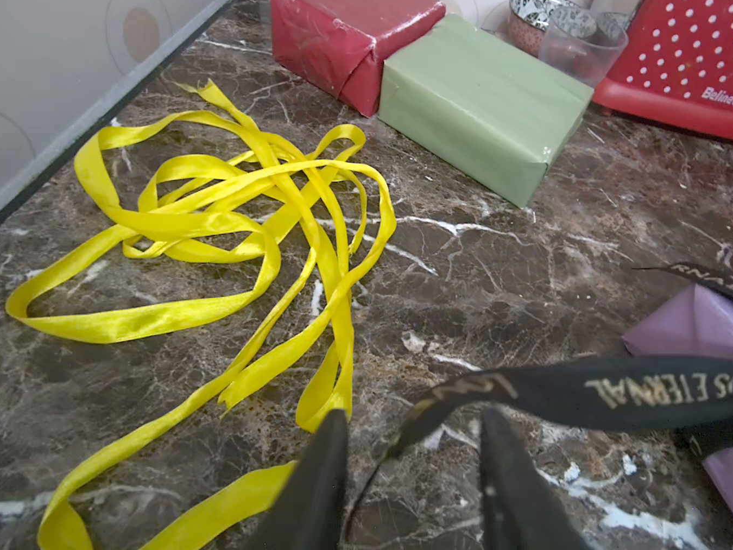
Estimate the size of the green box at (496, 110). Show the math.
True size ≈ 16.9 cm
Endpoints: (400, 50), (559, 150)
Size in the image = √((559 - 400)² + (150 - 50)²) = 188 px
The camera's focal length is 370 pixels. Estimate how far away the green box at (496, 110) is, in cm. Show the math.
Depth = focal length · true size / size in the image = 370 · 16.9 / 188 = 33.3 cm
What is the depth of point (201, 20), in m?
0.521
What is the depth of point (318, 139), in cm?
35.2
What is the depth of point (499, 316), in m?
0.272
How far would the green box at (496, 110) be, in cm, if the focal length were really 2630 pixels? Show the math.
Depth = focal length · true size / size in the image = 2630 · 16.9 / 188 = 236.4 cm
